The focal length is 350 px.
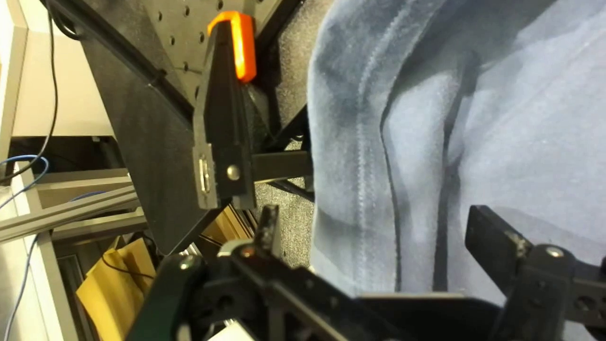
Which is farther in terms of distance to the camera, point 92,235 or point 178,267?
point 92,235

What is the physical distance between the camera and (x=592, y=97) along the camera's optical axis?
0.15 meters

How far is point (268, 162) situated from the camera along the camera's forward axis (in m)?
0.21

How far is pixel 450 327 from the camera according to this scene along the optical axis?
0.278ft

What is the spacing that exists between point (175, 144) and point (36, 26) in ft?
3.19

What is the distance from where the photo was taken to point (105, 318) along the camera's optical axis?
6.048 feet

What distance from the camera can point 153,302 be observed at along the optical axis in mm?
92

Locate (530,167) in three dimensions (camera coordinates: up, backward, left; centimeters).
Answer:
(0.2, -16.5, -10.7)

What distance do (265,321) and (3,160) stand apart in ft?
4.51

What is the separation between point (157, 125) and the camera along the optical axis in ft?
0.98

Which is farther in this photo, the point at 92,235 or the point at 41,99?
the point at 92,235

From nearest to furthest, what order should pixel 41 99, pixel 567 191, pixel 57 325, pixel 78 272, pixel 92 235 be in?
pixel 567 191 → pixel 57 325 → pixel 41 99 → pixel 92 235 → pixel 78 272

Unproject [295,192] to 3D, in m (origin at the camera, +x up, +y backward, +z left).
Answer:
(-0.015, -0.249, 0.007)

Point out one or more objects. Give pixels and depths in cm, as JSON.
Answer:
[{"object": "orange-tipped clamp", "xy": [222, 111], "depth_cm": 18.4}]

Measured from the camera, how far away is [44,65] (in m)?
1.00

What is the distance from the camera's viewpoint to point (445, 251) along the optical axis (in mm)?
195

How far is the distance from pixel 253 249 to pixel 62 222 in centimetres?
98.0

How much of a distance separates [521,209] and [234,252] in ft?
0.46
